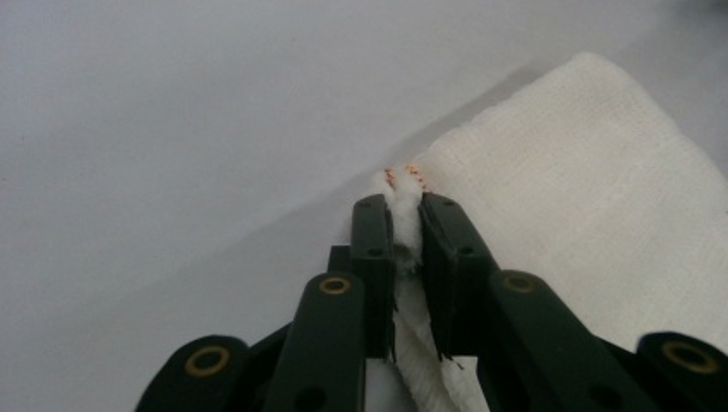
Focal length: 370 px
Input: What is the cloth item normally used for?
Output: Wiping or drying things
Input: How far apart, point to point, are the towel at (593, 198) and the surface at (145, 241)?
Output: 12.2cm.
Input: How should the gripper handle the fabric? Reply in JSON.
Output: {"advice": "Keep a firm pinch on the gathered edge and lift slowly so the fabric doesn't slip out."}
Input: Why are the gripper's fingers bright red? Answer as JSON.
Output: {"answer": "The gripper's fingers aren't bright red; they are black."}
